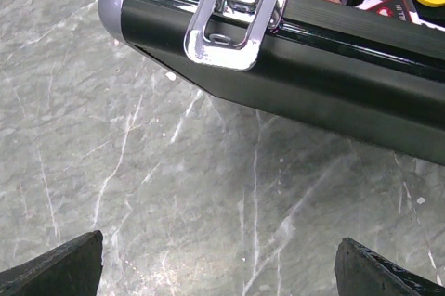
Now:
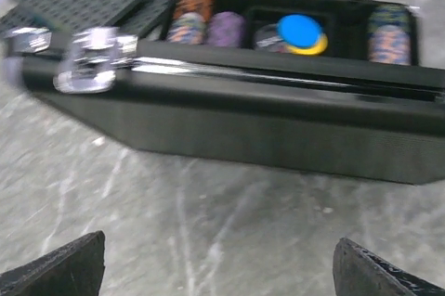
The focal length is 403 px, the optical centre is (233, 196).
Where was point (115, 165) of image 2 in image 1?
[187, 107]
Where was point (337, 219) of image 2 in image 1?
[429, 212]
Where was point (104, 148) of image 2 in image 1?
[177, 84]
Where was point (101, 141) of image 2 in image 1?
[174, 76]
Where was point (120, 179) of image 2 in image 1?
[191, 124]
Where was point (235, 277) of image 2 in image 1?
[305, 258]
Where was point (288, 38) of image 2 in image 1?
out of view
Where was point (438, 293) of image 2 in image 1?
on the gripper
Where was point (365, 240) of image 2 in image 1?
out of view
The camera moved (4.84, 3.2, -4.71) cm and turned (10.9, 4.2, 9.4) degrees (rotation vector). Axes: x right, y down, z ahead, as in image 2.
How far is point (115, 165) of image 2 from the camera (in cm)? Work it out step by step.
Match in image 1: (187, 107)
Lens distortion: small
Corrected for the turn = (187, 107) rotated by (-10.9, -4.2, -9.4) degrees = (151, 195)
Disparity in x = 151 - 115 = 36 px
Pixels from centre = 151 - 233 = -82 px
Depth = (focal length * move right - pixels from centre * move ahead) / disparity = (403 * 4.84 - (-82) * (-4.71)) / 36 = (1950.52 - 386.22) / 36 = 1564.3 / 36 = 43.5 cm
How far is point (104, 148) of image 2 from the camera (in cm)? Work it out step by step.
Match in image 1: (177, 84)
Lens distortion: small
Corrected for the turn = (177, 84) rotated by (-10.9, -4.2, -9.4) degrees = (138, 175)
Disparity in x = 138 - 104 = 34 px
Pixels from centre = 138 - 233 = -95 px
Depth = (focal length * move right - pixels from centre * move ahead) / disparity = (403 * 4.84 - (-95) * (-4.71)) / 34 = (1950.52 - 447.45) / 34 = 1503.07 / 34 = 44.2 cm
